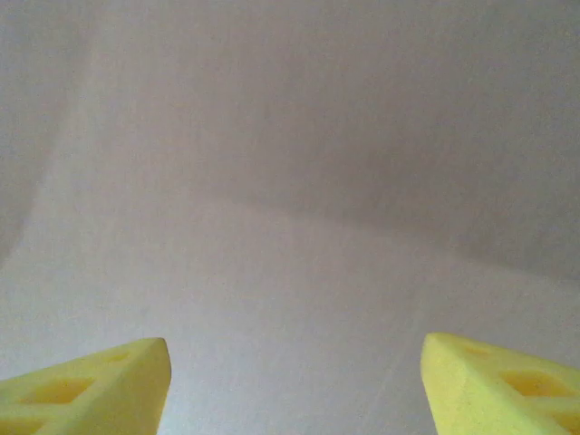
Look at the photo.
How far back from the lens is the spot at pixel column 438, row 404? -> The range from the camera to the spot at pixel column 438, row 404 is 8.5 centimeters.
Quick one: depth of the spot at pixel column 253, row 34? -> The scene depth at the spot at pixel column 253, row 34 is 14.8 centimeters.
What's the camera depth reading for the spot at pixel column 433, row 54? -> In camera coordinates, the spot at pixel column 433, row 54 has a depth of 13.0 centimeters.
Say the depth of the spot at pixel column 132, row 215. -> Measured from the camera, the spot at pixel column 132, row 215 is 17.6 centimeters away.
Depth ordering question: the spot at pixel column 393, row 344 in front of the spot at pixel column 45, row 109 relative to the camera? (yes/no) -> yes
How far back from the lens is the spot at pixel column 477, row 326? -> The scene depth at the spot at pixel column 477, row 326 is 13.8 centimeters.
